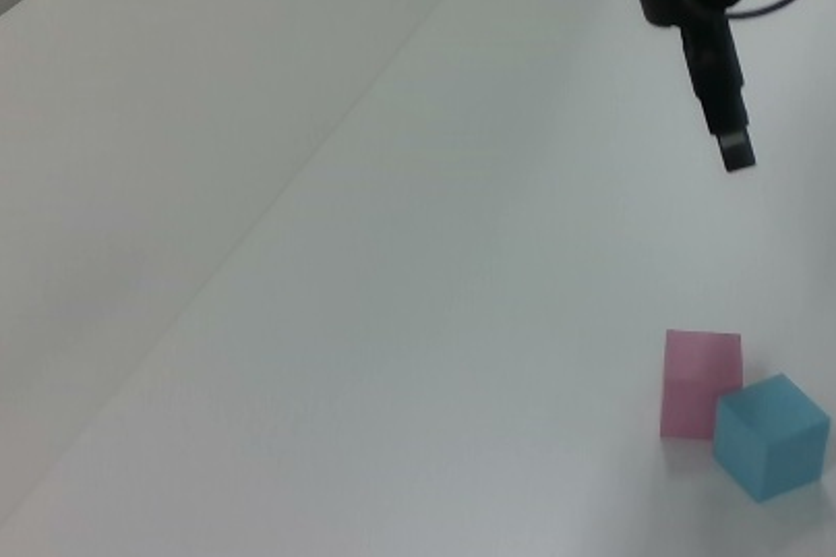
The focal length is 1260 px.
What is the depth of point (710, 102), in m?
0.86
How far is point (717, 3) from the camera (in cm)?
86.5
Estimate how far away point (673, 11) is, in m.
0.87
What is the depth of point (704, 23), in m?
0.87
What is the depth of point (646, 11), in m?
0.89
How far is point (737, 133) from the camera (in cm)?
89.2
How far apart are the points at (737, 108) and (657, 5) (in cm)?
9.1
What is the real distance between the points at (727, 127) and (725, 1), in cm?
8.6
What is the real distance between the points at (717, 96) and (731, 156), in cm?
5.8
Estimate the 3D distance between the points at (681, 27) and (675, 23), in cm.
0.5
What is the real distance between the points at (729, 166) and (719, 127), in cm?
5.1
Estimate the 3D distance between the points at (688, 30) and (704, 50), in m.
0.02
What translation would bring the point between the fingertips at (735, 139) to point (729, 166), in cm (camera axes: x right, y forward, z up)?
-1.5, -4.2, -2.4
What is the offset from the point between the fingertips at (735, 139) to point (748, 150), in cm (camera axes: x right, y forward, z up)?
-0.4, -5.1, -1.2
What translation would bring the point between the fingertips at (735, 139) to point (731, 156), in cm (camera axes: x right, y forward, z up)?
-1.6, -5.4, -1.7
